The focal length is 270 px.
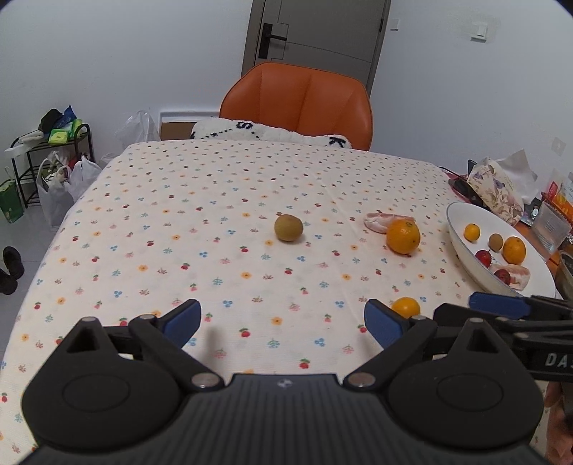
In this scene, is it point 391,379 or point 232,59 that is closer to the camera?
point 391,379

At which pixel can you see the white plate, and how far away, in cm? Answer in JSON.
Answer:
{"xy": [461, 229], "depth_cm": 32.4}

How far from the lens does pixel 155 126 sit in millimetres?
1348

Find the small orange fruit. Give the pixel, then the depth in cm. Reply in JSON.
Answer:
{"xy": [405, 307], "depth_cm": 19.2}

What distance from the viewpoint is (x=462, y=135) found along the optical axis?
94.4cm

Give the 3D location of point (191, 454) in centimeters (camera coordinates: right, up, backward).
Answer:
(-1.7, -4.0, -3.5)

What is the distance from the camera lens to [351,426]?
4.4cm

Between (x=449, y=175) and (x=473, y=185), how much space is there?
0.603 ft

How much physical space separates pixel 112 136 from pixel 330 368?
186.2 cm

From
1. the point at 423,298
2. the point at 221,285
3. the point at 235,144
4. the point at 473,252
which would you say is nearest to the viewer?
the point at 221,285

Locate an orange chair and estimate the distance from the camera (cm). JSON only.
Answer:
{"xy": [297, 103], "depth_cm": 78.7}

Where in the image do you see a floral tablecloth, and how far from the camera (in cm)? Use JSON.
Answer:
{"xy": [179, 221], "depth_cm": 26.1}

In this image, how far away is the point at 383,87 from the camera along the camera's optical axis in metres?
1.47

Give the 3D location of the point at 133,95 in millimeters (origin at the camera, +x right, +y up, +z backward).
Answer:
(-937, 894, -1283)

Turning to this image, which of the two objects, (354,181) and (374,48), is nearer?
(354,181)

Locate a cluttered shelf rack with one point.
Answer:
(49,157)

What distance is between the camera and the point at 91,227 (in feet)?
0.75

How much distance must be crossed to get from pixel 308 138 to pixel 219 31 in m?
1.12

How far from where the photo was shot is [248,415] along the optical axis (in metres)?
0.05

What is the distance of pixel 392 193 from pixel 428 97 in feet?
3.74

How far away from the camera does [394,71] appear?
4.354 ft

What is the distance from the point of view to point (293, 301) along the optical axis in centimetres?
20.6
